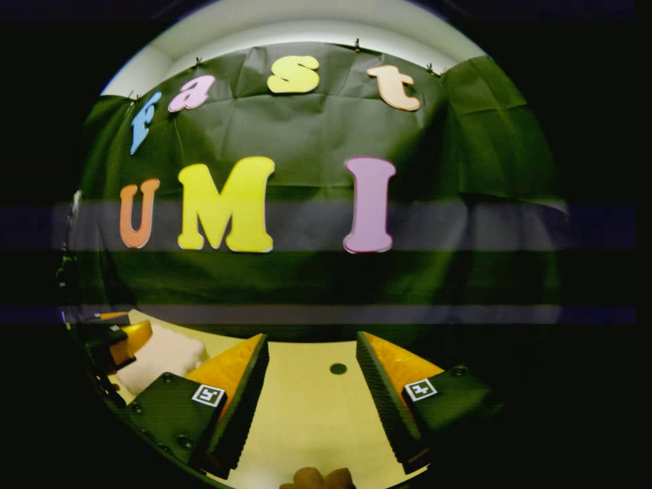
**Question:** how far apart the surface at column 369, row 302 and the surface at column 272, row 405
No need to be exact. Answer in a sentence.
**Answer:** I'd say 0.51 m.

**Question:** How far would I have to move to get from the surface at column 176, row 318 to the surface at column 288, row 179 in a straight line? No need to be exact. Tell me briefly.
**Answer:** About 0.77 m apart.

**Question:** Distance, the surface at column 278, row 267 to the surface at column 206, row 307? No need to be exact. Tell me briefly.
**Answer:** roughly 0.35 m

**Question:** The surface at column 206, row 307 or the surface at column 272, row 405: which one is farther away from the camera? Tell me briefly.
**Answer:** The surface at column 206, row 307, by depth.

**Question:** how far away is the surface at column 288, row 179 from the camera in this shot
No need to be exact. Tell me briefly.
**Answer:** Close to 0.66 m.

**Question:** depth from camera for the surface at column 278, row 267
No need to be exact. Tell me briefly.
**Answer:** 0.70 m from the camera.

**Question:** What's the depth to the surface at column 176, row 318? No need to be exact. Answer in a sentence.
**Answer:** The surface at column 176, row 318 sits about 0.73 m away.

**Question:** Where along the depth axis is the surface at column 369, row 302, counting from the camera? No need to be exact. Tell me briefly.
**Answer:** 0.77 m, roughly.

